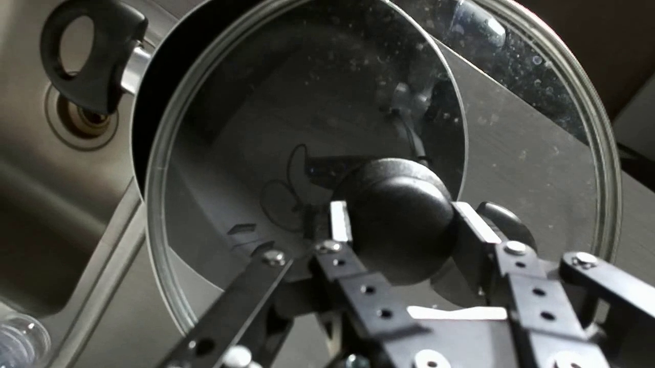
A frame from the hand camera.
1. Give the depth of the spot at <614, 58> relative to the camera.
Approx. 45.6 inches
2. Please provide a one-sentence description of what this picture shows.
A robotic gripper is positioned around the black knob of a clear glass lid above a dark pan, with a metal sink on the left.
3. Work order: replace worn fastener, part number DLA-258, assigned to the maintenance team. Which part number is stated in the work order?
DLA-258
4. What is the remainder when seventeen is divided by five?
Two
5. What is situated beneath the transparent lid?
A dark pan with a black handle is beneath the lid.
